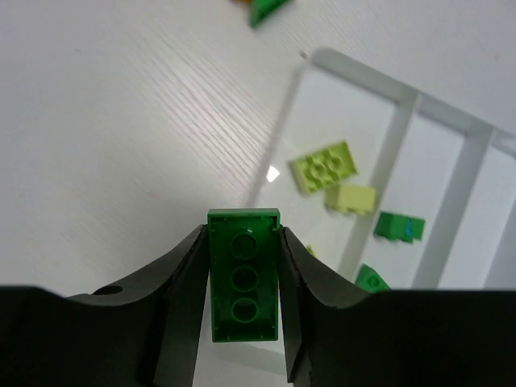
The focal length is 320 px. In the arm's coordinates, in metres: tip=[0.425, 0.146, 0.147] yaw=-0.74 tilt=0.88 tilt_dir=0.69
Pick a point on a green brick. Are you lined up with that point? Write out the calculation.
Green brick: at (244, 234)
Going straight down, the gripper lands at: (244, 233)
Gap right in the picture ≈ -0.001 m
Gap up in the picture ≈ 0.001 m
Picture right, in the arm's axes = (cos(yaw), sin(yaw)) = (cos(-0.74), sin(-0.74)) = (0.738, -0.674)
Picture up, in the arm's axes = (-sin(yaw), cos(yaw)) = (0.674, 0.738)
Move = gap right · picture right + gap up · picture up = -0.001 · (0.738, -0.674) + 0.001 · (0.674, 0.738) = (0.000, 0.001) m
Goal = tip + move = (0.425, 0.146) + (0.000, 0.001) = (0.425, 0.147) m
Distance to move = √(0.000² + 0.001²) = 0.001 m
Lined up (within 0.02 m)? 0.001 < 0.02, so yes
